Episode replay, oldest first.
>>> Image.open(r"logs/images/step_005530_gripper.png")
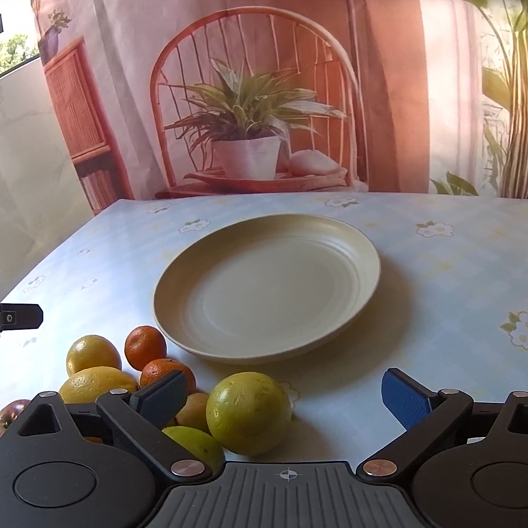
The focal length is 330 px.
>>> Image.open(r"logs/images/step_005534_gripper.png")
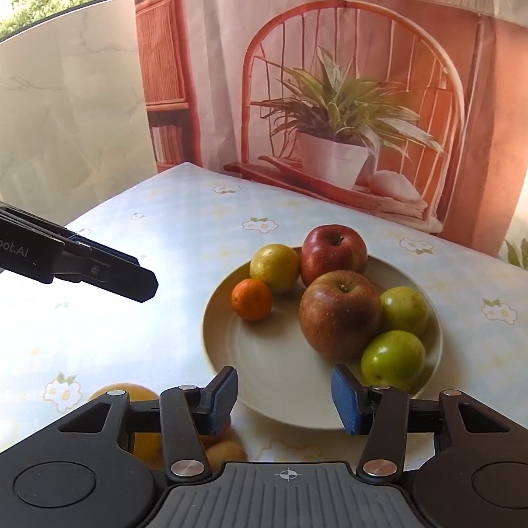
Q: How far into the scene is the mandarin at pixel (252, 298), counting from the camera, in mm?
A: About 266 millimetres.
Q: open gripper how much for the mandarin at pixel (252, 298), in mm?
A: About 35 millimetres.
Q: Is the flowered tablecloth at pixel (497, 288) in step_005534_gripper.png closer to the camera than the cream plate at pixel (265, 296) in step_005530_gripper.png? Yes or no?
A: No.
